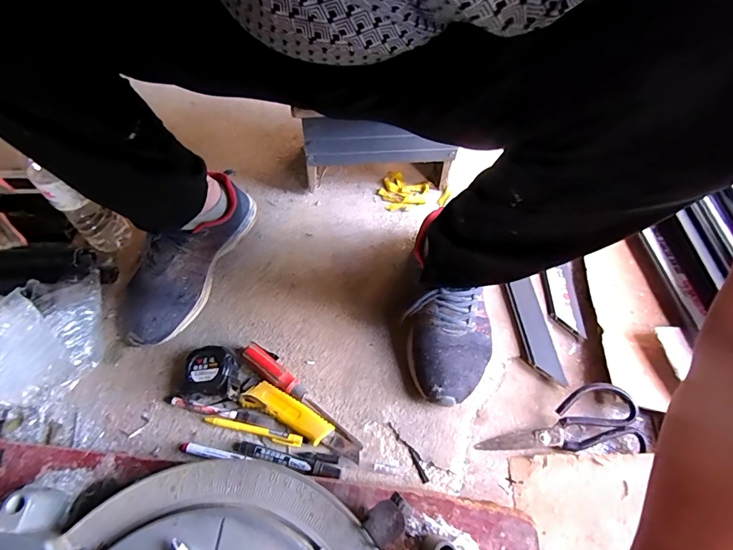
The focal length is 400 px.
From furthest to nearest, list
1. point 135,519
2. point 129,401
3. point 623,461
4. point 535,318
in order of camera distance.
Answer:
point 535,318 > point 129,401 > point 623,461 > point 135,519

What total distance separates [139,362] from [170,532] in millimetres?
260

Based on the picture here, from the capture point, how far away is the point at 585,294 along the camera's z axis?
596mm

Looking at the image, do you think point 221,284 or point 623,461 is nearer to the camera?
point 623,461

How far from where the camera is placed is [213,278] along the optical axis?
24.66 inches

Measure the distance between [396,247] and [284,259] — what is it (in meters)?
0.185

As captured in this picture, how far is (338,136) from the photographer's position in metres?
0.621

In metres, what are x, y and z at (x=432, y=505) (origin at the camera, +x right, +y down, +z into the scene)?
(0.073, 0.255, 0.446)

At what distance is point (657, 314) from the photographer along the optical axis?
60.8 centimetres

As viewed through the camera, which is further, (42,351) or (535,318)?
(535,318)

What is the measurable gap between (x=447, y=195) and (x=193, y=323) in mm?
473

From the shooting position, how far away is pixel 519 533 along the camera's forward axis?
43.3 centimetres

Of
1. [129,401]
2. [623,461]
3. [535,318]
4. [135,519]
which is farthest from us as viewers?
[535,318]

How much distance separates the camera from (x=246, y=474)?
16.12 inches

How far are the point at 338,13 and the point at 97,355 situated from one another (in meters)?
0.520

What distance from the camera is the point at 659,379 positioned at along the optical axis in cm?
53.3

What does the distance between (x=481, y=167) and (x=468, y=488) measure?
1.852 ft

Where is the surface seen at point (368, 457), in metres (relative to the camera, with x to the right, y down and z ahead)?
(0.003, 0.225, 0.498)

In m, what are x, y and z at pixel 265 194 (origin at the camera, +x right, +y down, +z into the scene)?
(-0.179, -0.143, 0.720)

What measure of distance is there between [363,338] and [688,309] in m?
0.473

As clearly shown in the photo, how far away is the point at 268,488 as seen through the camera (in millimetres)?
405

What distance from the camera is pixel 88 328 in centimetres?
54.6

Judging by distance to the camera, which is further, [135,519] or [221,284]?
[221,284]
